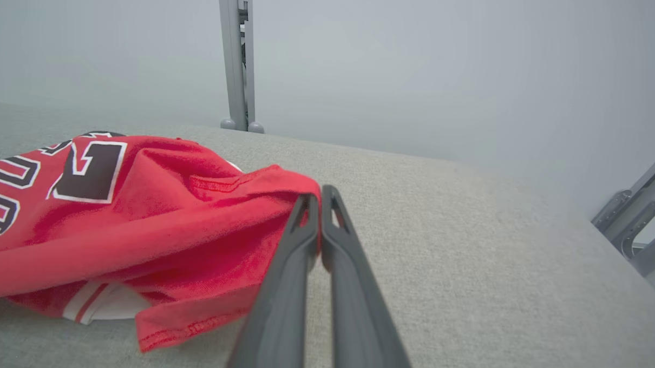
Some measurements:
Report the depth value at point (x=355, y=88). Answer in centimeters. Point (x=355, y=88) sits about 58.8 centimetres away.
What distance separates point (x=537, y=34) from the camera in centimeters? It's roughly 48.7 centimetres from the lens.
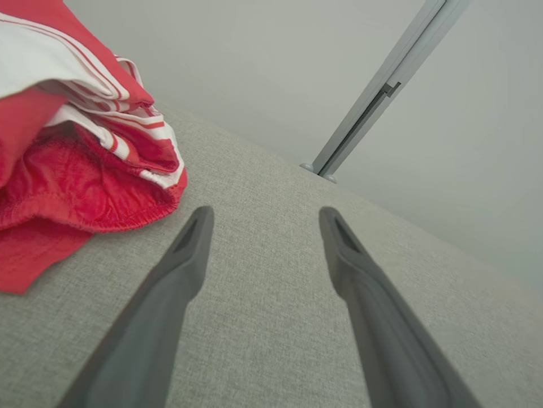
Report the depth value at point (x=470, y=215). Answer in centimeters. Point (x=470, y=215) sits about 73.4 centimetres away.
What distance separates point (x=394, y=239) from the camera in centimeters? It's roughly 36.1 centimetres from the lens.
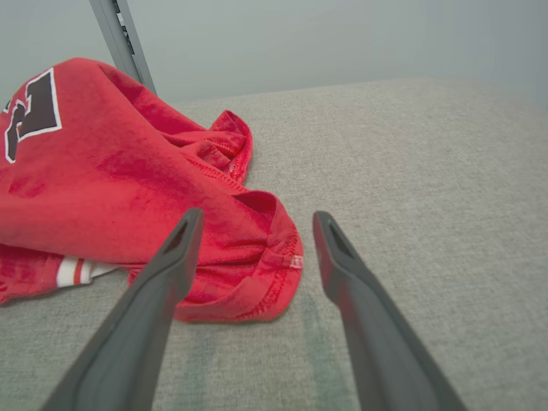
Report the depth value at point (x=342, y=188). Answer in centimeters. Point (x=342, y=188) sits about 19.4 centimetres away.
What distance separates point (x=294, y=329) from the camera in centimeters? It's roughly 13.0 centimetres from the lens.
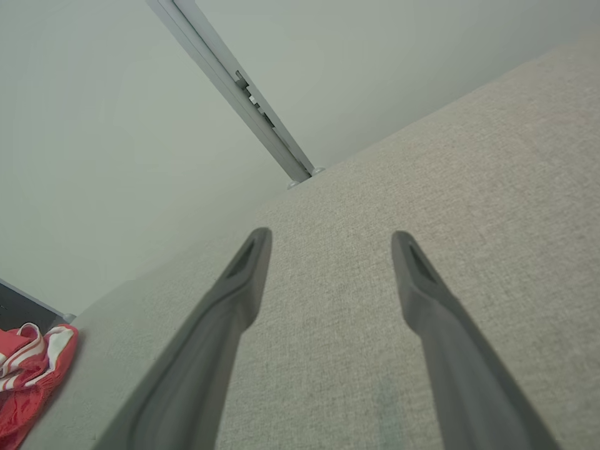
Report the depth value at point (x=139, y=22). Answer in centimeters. Point (x=139, y=22) sits about 56.2 centimetres away.
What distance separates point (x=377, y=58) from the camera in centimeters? It's roughly 55.4 centimetres from the lens.
